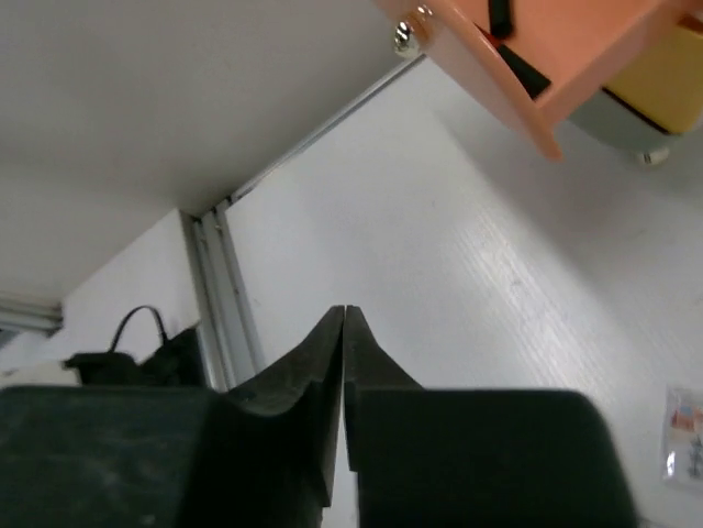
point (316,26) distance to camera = 49.0 cm
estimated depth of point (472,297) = 39.4 cm
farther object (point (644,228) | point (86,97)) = point (86,97)
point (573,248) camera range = 36.6 cm
